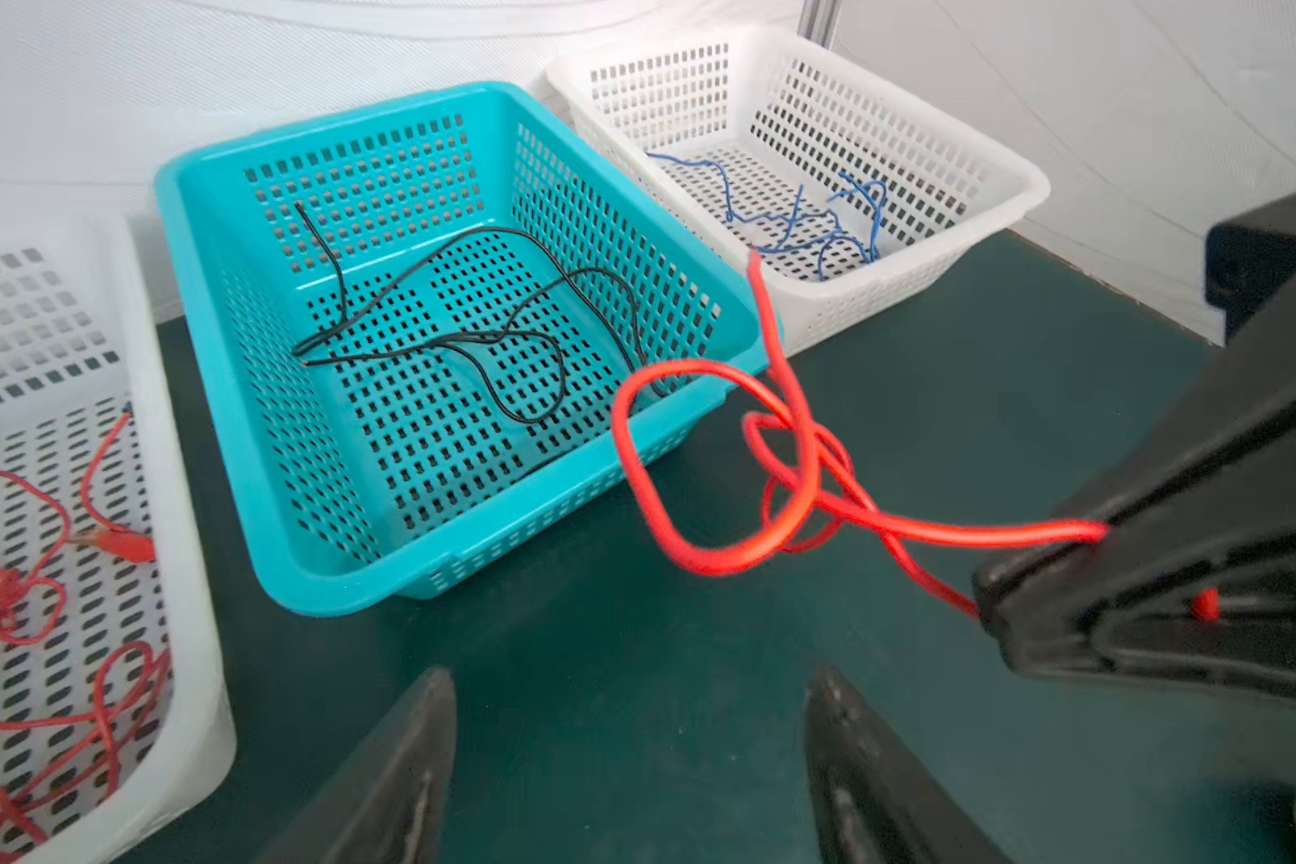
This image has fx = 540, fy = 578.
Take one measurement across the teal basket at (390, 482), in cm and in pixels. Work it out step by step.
Actual span ≈ 26.4 cm
Edges: (209, 400), (726, 266)
Span in pixels = sqrt((726 - 209)^2 + (400 - 266)^2) = 534 px
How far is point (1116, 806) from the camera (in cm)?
25.3
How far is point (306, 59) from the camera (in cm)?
38.7
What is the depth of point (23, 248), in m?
0.32
